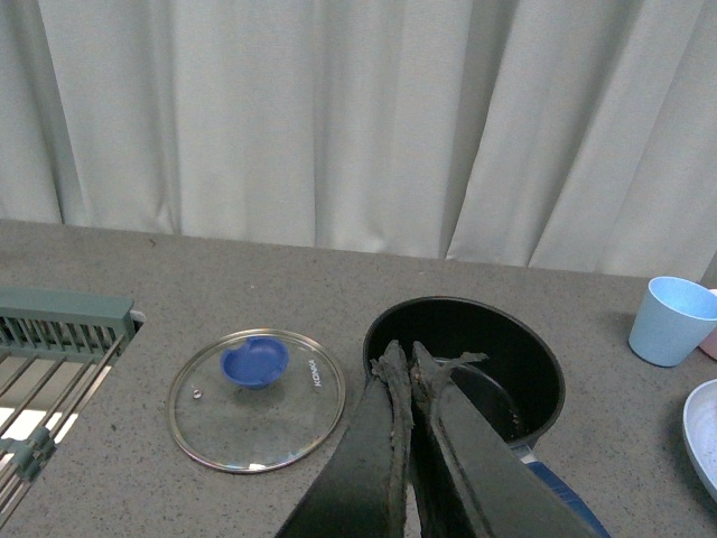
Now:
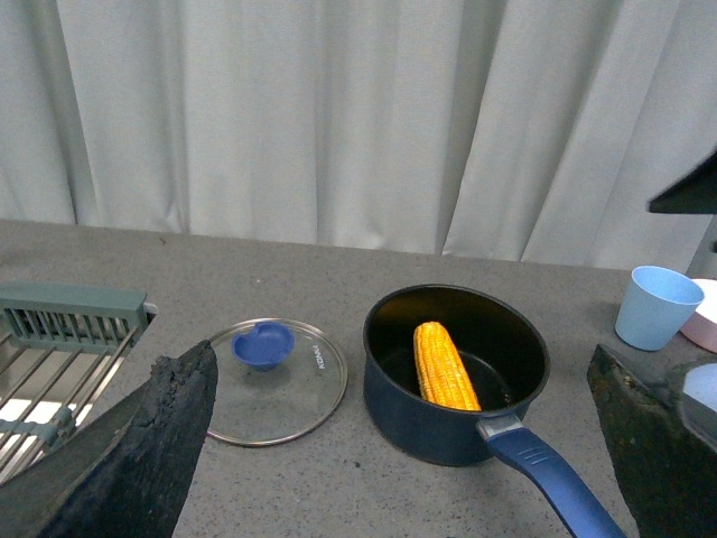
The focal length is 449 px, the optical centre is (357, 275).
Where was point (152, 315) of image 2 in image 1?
[140, 323]
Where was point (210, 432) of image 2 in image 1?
[196, 457]
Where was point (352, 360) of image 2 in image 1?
[350, 375]
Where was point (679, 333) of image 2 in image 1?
[698, 348]
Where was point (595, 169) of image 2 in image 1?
[610, 172]
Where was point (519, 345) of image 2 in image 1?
[530, 364]
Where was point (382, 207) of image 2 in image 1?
[384, 210]
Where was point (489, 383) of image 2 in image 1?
[496, 404]
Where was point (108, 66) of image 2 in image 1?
[92, 57]
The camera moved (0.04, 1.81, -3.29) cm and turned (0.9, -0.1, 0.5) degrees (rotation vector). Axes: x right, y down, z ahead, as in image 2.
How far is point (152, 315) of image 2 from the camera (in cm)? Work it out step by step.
In image 1: (140, 323)
Lens distortion: small
With the camera's turn undone = (140, 323) rotated by (-0.9, 0.1, -0.5) degrees = (141, 332)
Shift in y = 332 - 315 = 17 px
Pixels from centre = 332 - 275 = 57 px
Depth = (focal length * move down - pixels from centre * move ahead) / shift = (449 * 1.81 - 57 * (-3.29)) / 17 = (812.69 - (-187.53)) / 17 = 1000.22 / 17 = 58.8 cm
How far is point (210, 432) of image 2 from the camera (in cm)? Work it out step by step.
In image 1: (196, 457)
Lens distortion: small
With the camera's turn undone = (196, 457) rotated by (-0.9, 0.1, -0.5) degrees = (197, 467)
Shift in y = 467 - 432 = 35 px
Pixels from centre = 467 - 275 = 192 px
Depth = (focal length * move down - pixels from centre * move ahead) / shift = (449 * 1.81 - 192 * (-3.29)) / 35 = (812.69 - (-631.68)) / 35 = 1444.37 / 35 = 41.3 cm
